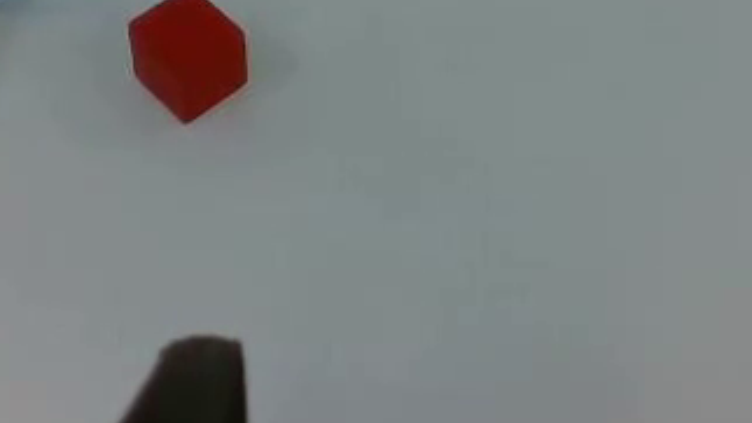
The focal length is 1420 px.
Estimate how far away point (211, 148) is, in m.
0.480
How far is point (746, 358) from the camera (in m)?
0.424
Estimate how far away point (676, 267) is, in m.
0.444
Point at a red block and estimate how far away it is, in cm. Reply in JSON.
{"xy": [185, 40], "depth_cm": 47.6}
